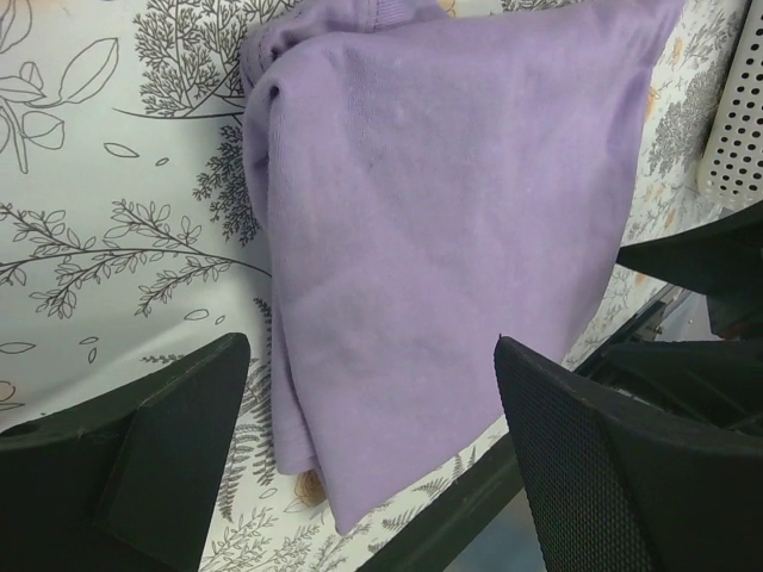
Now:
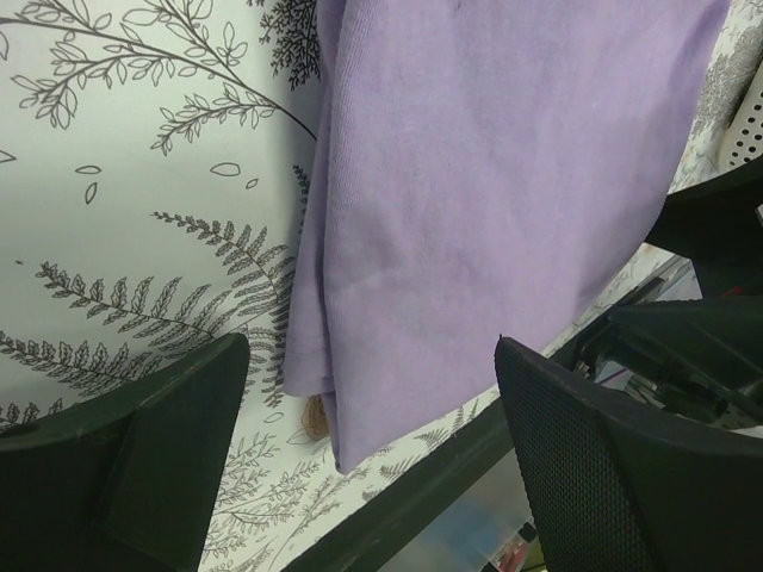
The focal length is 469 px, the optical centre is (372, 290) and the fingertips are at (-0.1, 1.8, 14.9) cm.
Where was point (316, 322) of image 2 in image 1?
[294, 415]
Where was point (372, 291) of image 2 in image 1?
[339, 384]
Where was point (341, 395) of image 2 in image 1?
[326, 470]
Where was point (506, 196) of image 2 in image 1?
[453, 284]
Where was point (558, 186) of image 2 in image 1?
[506, 263]
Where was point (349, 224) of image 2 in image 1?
[306, 342]
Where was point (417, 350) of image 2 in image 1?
[392, 423]
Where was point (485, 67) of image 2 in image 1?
[407, 197]
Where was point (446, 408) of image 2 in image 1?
[435, 462]
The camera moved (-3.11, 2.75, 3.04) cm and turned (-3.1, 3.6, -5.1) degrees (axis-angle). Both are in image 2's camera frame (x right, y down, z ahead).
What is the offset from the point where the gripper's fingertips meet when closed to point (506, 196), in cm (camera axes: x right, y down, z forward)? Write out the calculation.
Same point in image 1: (453, 284)
Lens distortion: small
Without the rotation = (453, 284) rotated by (3.1, -3.6, 5.1) degrees = (424, 265)
Shift in x = 424 - 506 = -82 px
Pixels from centre = 424 - 372 = 52 px
Depth = (focal length * move right - pixels from centre * move ahead) / shift = (469 * (-3.11) - 52 * 3.04) / (-82) = (-1458.59 - 158.08) / (-82) = -1616.67 / (-82) = 19.7 cm
Right of the camera = (x - centre x) * depth / focal length = (506 - 372) * 19.7 / 469 = 5.6 cm
Down from the camera = (y - centre y) * depth / focal length = (196 - 290) * 19.7 / 469 = -3.9 cm
From the fingertips = (right, down, depth) - fingertips = (5.6, -3.9, 19.7) - (-0.1, 1.8, 14.9) = (5.7, -5.7, 4.8) cm
Would closing now pinch that exact spot? no
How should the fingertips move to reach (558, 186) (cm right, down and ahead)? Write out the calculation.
Same point in image 1: (506, 263)
Lens distortion: small
Without the rotation = (506, 263) rotated by (3.1, -3.6, 5.1) degrees = (478, 249)
Shift in x = 478 - 558 = -80 px
Pixels from centre = 478 - 372 = 106 px
Depth = (focal length * move right - pixels from centre * move ahead) / shift = (469 * (-3.11) - 106 * 3.04) / (-80) = (-1458.59 - 322.24) / (-80) = -1780.83 / (-80) = 22.3 cm
Right of the camera = (x - centre x) * depth / focal length = (558 - 372) * 22.3 / 469 = 8.8 cm
Down from the camera = (y - centre y) * depth / focal length = (186 - 290) * 22.3 / 469 = -4.9 cm
From the fingertips = (right, down, depth) - fingertips = (8.8, -4.9, 22.3) - (-0.1, 1.8, 14.9) = (8.9, -6.7, 7.4) cm
Would closing now pinch that exact spot? no
